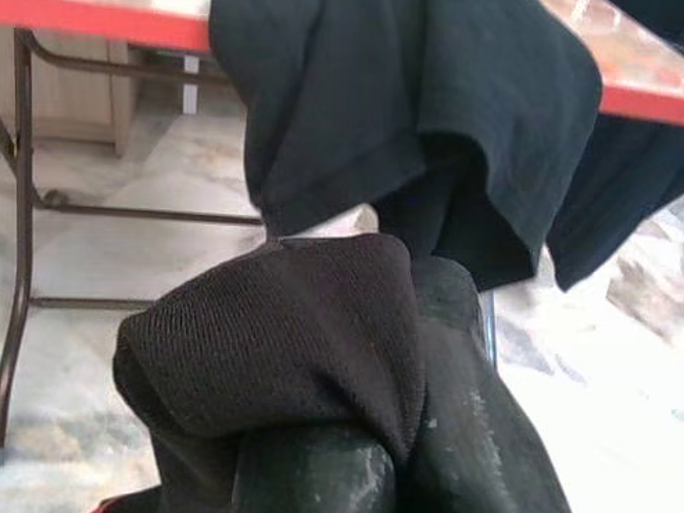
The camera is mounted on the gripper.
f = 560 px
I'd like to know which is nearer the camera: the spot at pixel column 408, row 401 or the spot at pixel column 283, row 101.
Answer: spot at pixel column 408, row 401
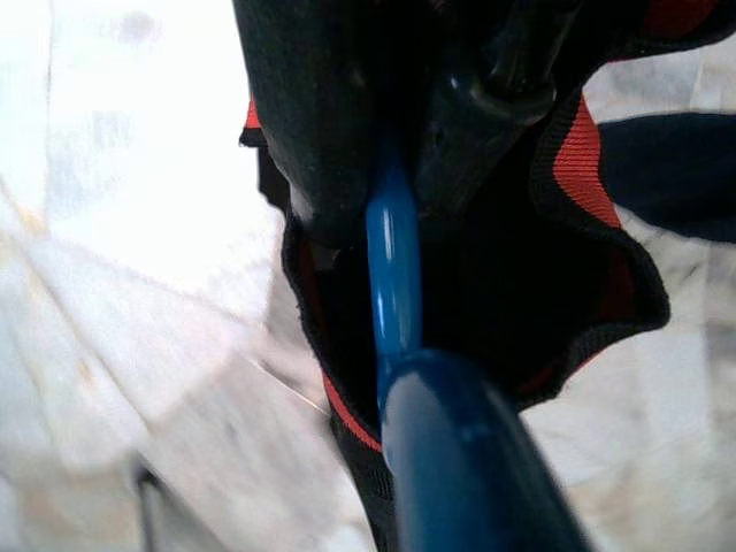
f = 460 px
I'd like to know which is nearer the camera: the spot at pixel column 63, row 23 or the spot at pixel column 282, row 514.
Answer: spot at pixel column 63, row 23
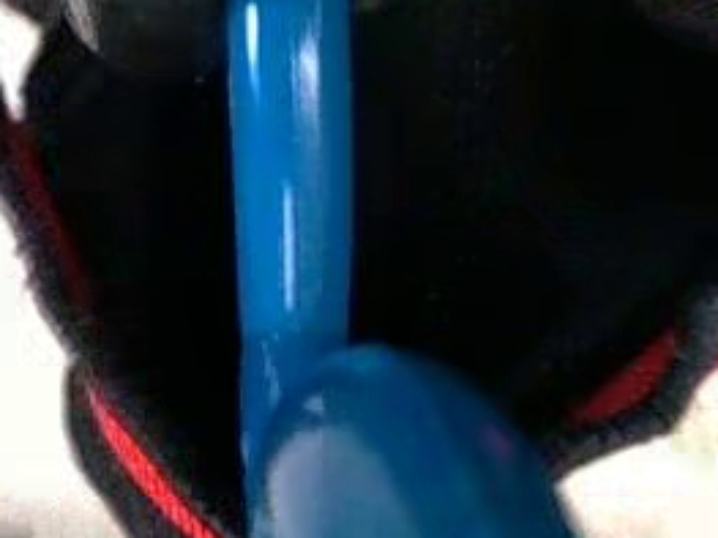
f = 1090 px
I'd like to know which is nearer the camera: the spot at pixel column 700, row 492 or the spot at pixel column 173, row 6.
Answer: spot at pixel column 173, row 6
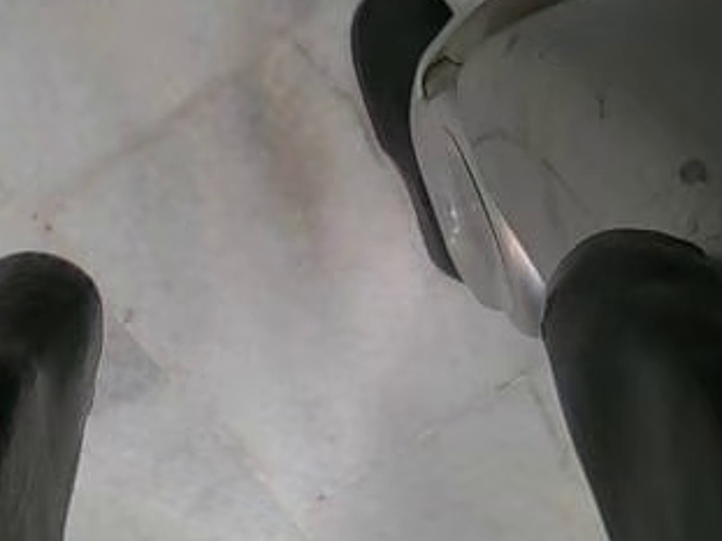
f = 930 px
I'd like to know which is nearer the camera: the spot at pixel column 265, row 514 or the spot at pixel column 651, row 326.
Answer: spot at pixel column 651, row 326
